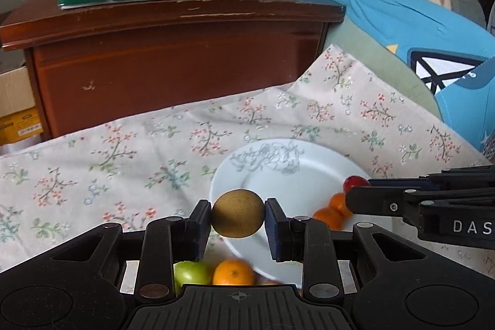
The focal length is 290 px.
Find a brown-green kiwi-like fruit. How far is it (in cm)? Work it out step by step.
Location: (237, 213)
Edge pixels: (237, 189), (237, 238)
Size in the image = 238 − 189 = 49 px
Real size ≈ 2.5 cm
Depth = focal length × real size ÷ size in the image = 290 × 2.5 ÷ 49 = 14.8 cm
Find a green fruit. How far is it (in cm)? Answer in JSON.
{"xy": [192, 274], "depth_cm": 21.1}
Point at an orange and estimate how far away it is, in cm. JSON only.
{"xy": [234, 272], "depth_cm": 21.5}
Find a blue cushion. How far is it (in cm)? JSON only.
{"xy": [433, 39], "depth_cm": 31.8}
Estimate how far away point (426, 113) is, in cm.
34.7
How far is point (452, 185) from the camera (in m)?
0.162
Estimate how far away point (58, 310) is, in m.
0.046
